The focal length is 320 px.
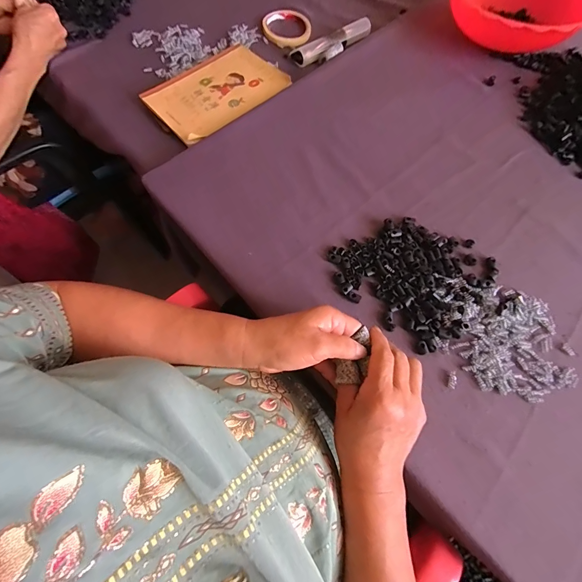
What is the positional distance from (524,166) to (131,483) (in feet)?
1.965

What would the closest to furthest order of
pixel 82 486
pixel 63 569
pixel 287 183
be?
pixel 63 569 < pixel 82 486 < pixel 287 183

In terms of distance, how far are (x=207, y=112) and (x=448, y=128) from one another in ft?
1.256

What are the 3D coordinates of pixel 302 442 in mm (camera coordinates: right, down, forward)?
(10, 135, 284)

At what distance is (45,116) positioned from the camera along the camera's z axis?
59.8 cm

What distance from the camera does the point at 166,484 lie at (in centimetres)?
18.5

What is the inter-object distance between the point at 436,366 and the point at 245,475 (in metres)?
0.241

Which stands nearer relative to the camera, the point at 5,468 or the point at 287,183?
the point at 5,468

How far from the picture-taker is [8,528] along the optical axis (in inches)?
5.46

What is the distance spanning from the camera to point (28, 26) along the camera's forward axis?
0.485m

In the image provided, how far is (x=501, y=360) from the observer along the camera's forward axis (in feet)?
1.176

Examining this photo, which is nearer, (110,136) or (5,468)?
(5,468)

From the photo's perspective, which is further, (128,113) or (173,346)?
(128,113)

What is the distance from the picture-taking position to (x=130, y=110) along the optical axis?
1.775ft

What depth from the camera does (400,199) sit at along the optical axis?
443 mm

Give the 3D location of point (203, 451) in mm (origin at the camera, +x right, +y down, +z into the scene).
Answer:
(-55, 101, 198)

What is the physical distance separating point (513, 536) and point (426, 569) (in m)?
0.088

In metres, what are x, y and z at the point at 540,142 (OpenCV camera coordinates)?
(0.379, -0.226, 0.486)

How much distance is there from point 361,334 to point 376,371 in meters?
0.043

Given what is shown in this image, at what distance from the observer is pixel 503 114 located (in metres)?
0.510

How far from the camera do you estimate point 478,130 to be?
1.630ft

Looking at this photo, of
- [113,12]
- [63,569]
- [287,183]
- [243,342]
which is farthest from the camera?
[113,12]

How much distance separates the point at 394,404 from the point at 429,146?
399mm
